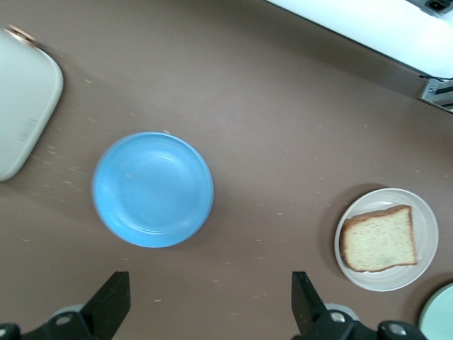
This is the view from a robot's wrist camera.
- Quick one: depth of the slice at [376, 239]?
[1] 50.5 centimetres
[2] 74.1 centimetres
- 1
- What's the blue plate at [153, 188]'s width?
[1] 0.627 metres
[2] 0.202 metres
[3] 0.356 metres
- 2
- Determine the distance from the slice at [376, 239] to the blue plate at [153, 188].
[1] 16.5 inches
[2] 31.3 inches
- 1
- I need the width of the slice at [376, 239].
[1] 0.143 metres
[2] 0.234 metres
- 1
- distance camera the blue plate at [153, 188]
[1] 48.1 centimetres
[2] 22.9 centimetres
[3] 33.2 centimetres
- 1
